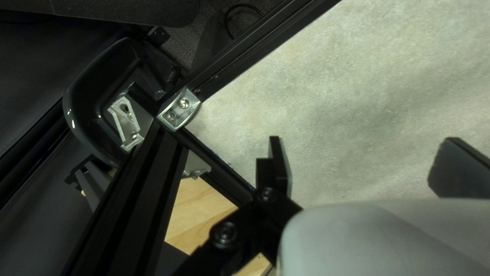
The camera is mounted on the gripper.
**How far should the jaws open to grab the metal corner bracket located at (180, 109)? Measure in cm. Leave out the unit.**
2.2

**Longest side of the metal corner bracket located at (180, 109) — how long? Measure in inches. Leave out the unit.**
1.4

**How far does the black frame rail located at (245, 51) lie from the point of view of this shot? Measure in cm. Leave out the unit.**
20.7

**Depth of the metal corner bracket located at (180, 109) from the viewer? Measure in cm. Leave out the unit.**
22.7

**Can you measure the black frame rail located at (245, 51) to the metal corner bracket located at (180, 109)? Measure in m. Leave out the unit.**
0.071

